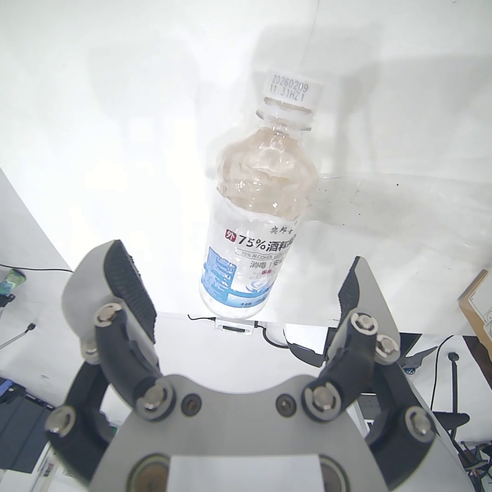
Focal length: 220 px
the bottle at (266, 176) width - 5.8 centimeters
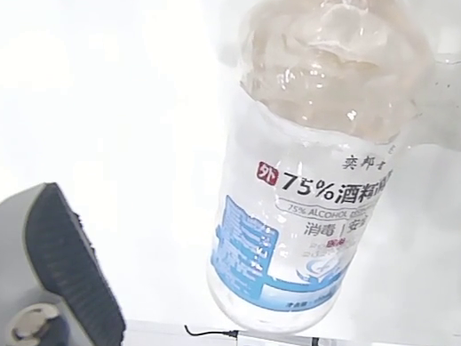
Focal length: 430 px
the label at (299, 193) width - 5.5 centimeters
